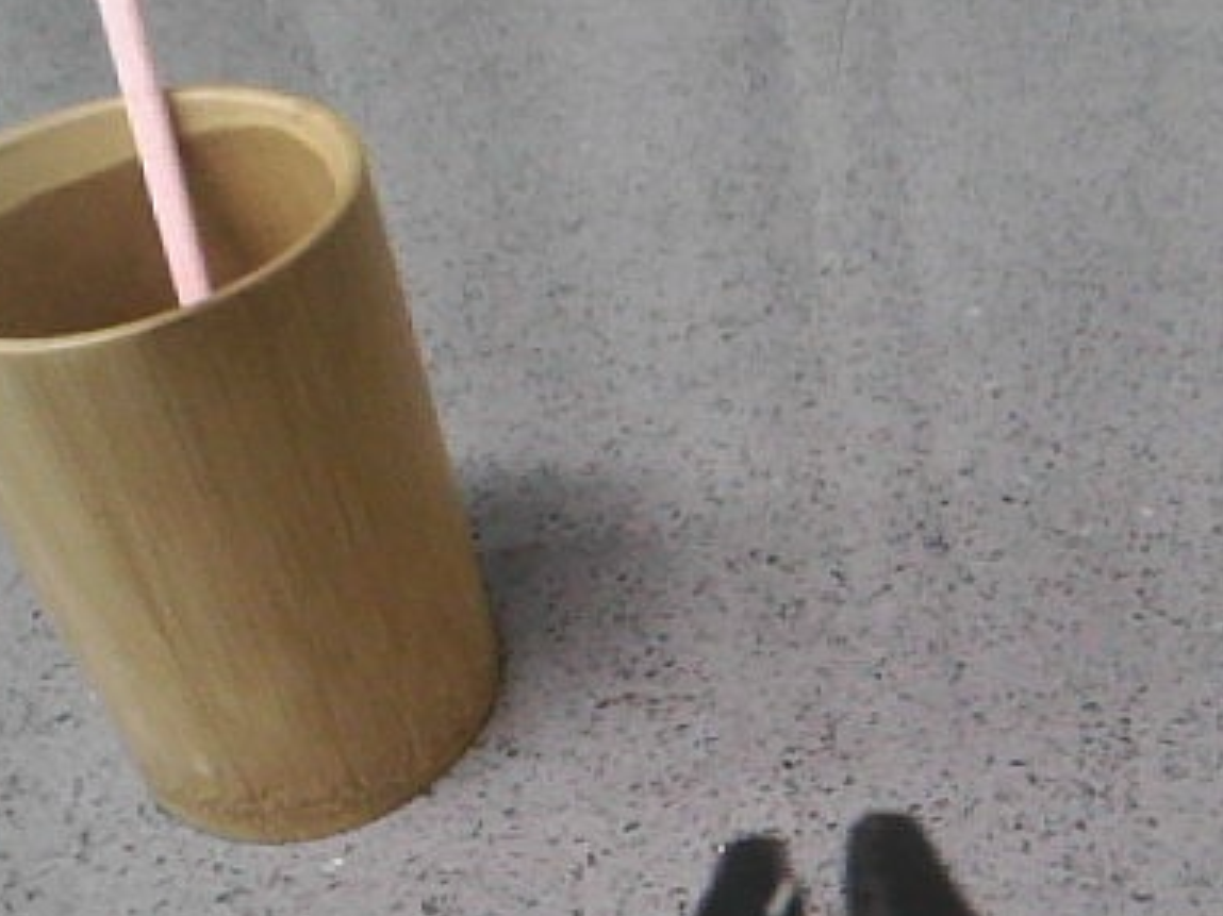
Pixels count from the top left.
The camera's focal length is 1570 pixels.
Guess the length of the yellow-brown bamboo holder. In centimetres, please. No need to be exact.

Approximately 15 cm.

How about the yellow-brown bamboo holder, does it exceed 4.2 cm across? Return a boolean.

True

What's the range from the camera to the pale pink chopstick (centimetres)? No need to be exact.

Approximately 28 cm.

